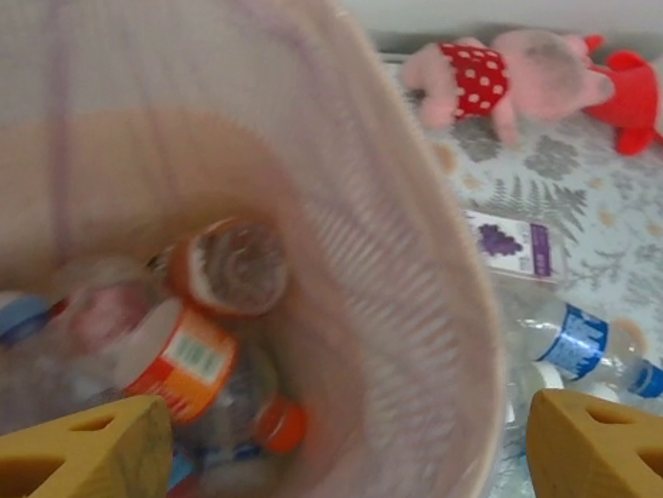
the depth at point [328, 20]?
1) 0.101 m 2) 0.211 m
2)

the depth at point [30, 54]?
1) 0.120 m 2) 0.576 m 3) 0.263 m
3)

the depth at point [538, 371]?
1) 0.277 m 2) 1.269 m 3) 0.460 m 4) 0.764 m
3)

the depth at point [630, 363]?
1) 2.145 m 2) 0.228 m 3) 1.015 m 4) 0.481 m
4)

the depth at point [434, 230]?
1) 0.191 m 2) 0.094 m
1)

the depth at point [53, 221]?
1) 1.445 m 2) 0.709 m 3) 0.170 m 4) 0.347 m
4)

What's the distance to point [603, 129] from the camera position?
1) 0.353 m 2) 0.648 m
2)

